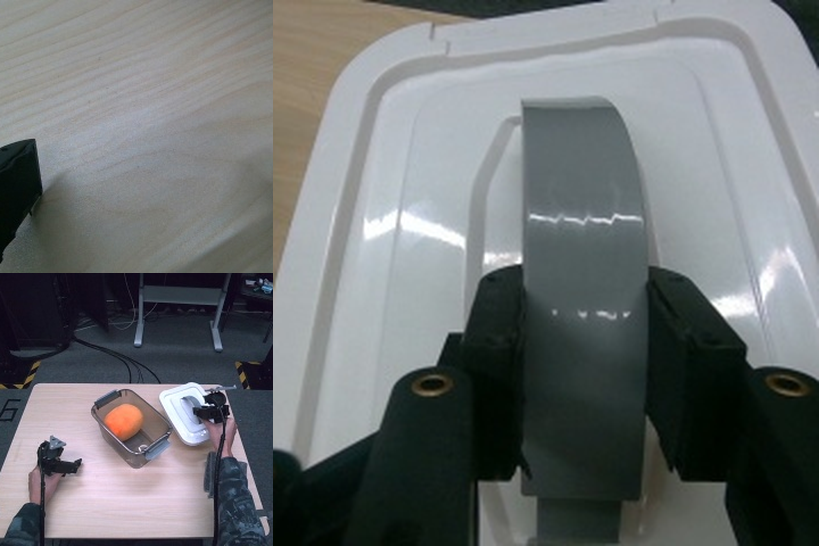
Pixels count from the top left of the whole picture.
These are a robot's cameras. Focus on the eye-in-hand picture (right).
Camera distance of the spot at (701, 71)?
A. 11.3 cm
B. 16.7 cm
B. 16.7 cm
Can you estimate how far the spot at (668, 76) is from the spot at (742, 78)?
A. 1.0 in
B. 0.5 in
A. 1.0 in
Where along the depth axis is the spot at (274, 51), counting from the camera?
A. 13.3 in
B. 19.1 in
A. 13.3 in
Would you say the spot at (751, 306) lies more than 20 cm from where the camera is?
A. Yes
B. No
B. No
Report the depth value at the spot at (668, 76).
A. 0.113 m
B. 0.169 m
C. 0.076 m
B. 0.169 m
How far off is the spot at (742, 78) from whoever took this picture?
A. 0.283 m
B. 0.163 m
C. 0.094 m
B. 0.163 m
